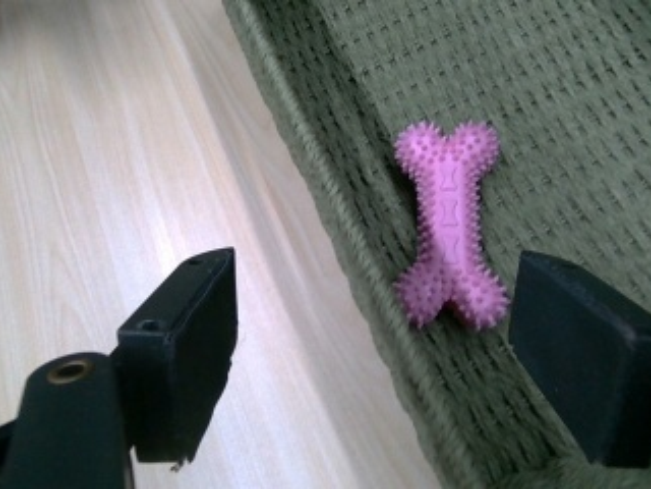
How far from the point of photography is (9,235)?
1.010 ft

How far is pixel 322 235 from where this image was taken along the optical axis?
0.896 ft

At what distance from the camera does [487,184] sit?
0.265m

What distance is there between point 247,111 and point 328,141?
65 millimetres

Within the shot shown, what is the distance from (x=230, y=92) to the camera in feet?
1.033

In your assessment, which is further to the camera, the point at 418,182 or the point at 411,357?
the point at 418,182

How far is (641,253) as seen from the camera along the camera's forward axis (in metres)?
0.240

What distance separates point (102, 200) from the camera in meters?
0.305

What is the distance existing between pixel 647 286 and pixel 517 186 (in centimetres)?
8.7

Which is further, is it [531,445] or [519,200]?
[519,200]

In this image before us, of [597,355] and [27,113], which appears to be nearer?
[597,355]

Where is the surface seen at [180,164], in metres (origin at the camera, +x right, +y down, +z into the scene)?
(-0.100, -0.055, 0.304)

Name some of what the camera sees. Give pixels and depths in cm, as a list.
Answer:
- pink spiky bone-shaped toy [450,225]: 23.0 cm

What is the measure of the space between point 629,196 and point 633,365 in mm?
229

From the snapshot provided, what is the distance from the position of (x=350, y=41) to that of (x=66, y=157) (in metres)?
0.221

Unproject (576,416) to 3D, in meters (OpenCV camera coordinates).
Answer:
(0.045, 0.031, 0.078)

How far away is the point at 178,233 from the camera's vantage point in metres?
0.289

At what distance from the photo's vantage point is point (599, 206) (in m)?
0.251
